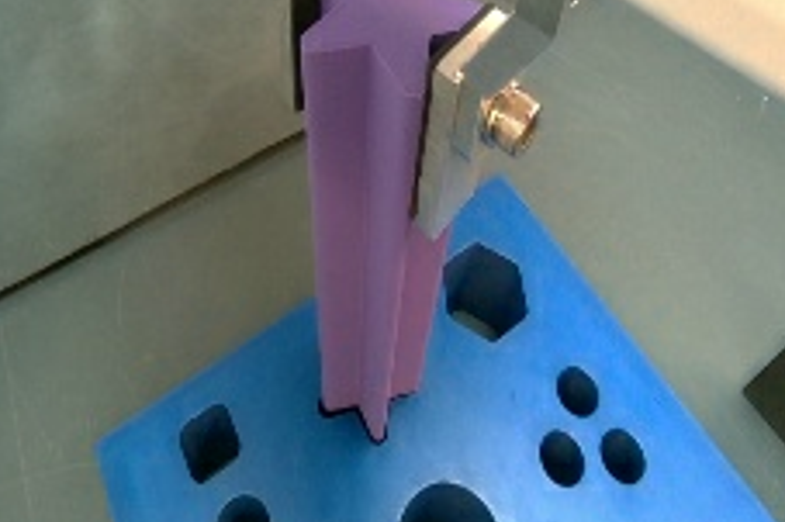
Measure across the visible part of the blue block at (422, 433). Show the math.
Actual size ≈ 25.2 cm
Edges: (115, 433), (703, 433)
Size in the image = 703 - 115 = 588 px
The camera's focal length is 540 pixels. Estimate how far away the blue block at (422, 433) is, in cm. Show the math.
Distance = focal length * actual size / size in the image = 540 * 25.2 / 588 = 23.1 cm
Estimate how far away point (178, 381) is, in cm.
29.5
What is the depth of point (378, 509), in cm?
21.6
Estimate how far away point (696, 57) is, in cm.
42.3
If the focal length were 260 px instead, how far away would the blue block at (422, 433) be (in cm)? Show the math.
Distance = focal length * actual size / size in the image = 260 * 25.2 / 588 = 11.1 cm
